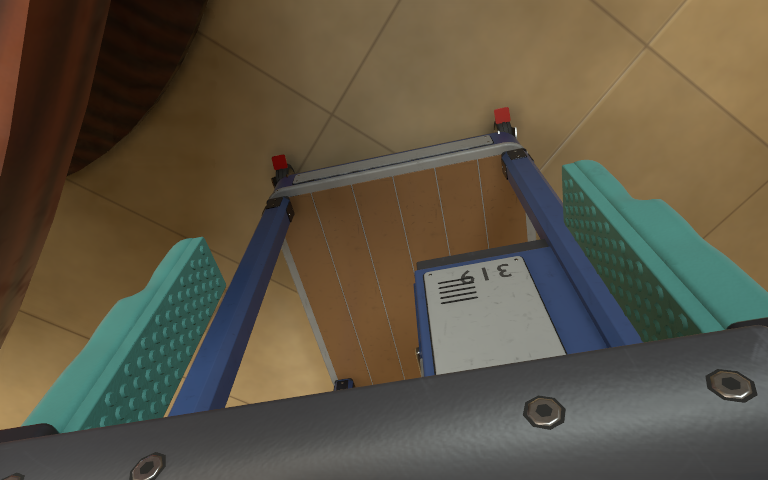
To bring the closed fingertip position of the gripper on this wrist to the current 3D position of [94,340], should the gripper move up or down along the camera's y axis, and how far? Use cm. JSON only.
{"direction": "down", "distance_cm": 2.7}

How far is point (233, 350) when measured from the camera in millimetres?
632

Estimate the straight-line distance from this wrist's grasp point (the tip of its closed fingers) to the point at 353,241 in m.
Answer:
0.915

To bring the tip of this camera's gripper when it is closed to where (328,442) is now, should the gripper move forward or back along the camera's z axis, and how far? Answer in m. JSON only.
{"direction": "back", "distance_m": 0.093}

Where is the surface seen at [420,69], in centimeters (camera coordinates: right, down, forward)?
(7.8, -36.4, 103.7)

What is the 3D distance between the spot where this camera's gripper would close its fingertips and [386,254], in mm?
931

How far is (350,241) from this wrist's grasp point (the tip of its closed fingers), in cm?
91.6

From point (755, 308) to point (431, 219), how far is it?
3.153ft

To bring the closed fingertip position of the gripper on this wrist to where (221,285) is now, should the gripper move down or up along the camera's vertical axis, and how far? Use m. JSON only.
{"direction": "down", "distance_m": 0.018}

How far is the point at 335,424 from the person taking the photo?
62 millimetres

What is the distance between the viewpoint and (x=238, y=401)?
1.556 meters

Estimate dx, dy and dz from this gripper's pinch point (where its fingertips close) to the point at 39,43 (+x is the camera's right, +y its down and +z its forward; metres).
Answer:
(-0.202, -0.112, 0.133)

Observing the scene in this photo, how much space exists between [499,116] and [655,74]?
1.141ft

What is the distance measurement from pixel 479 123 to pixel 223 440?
109.8 centimetres

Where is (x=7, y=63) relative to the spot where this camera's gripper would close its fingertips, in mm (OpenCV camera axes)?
(-216, -98, 126)

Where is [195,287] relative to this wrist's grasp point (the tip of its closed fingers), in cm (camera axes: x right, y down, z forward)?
(-5.5, 1.7, -1.0)

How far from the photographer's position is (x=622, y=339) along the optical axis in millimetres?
490

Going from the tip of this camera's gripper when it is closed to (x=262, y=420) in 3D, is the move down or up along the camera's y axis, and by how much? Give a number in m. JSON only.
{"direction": "down", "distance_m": 0.028}

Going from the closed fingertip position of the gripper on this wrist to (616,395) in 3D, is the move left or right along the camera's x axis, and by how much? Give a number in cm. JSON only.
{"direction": "right", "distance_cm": 2.8}

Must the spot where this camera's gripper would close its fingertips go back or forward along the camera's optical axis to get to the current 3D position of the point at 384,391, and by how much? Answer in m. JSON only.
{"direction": "back", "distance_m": 0.088}
